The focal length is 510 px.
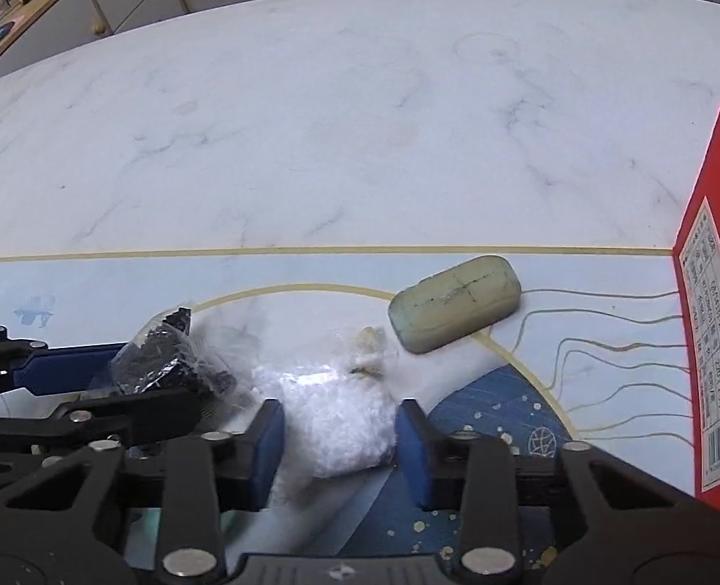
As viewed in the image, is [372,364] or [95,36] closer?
[372,364]

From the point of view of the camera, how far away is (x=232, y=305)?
22.4cm

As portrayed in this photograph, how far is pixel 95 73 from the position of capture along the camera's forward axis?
41.3cm

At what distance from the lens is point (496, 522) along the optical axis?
0.219 ft

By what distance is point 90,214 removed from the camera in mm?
285

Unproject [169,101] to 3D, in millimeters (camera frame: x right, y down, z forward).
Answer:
(-141, -142, 341)

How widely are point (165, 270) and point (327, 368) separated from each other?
5.14 inches

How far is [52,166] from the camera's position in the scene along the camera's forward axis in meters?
0.333

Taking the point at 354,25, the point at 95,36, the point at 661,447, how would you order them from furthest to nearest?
the point at 95,36
the point at 354,25
the point at 661,447

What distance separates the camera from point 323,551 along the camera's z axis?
157 millimetres

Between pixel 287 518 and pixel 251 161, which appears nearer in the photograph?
pixel 287 518

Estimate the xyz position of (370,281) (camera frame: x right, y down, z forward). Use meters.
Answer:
(0.005, -0.005, 0.217)

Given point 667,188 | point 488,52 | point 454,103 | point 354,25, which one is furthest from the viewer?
point 354,25

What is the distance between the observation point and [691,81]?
0.256 m

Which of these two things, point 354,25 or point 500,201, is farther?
point 354,25

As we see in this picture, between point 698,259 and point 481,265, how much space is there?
8.6cm

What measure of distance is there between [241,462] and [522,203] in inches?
7.12

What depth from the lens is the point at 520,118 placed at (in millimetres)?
258

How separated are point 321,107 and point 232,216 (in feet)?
0.304

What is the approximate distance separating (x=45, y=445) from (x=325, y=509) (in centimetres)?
9.5

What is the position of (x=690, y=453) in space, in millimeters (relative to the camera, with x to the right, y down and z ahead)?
(119, 58, 149)

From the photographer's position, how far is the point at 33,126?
1.264 feet

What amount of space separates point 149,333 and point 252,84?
21.2cm
